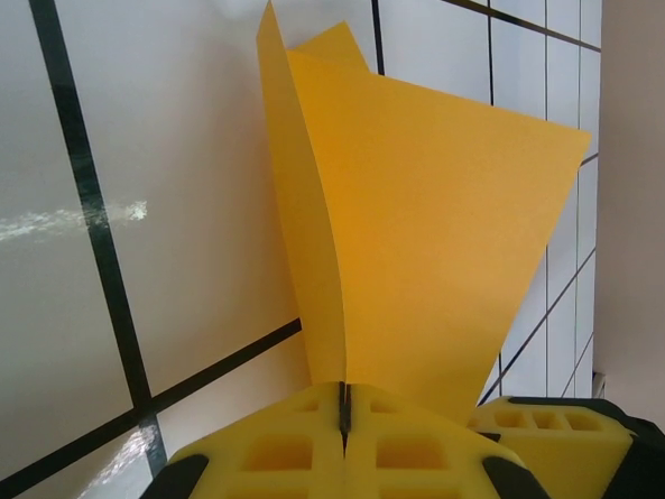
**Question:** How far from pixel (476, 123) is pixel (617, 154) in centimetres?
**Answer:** 51.2

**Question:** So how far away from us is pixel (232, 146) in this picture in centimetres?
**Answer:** 10.5

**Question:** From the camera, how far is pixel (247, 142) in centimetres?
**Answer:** 10.8

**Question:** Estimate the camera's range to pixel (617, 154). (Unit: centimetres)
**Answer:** 50.1

